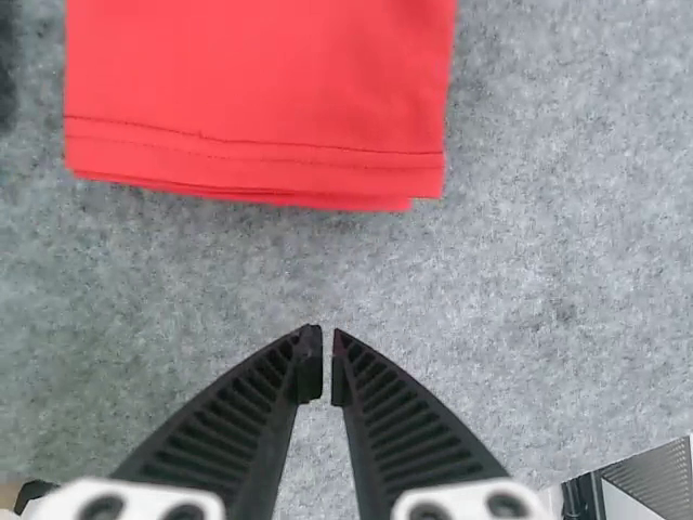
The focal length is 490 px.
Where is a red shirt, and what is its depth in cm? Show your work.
Location: (260, 98)
Opposite edges: (64, 105), (444, 105)
Apparent span = 444 - 64 = 380 px
True span ≈ 13.9 cm
Distance = focal length × true span / apparent span = 490 × 13.9 / 380 = 17.9 cm
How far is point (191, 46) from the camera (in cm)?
17.3
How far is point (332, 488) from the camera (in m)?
0.24
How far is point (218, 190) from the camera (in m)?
0.18
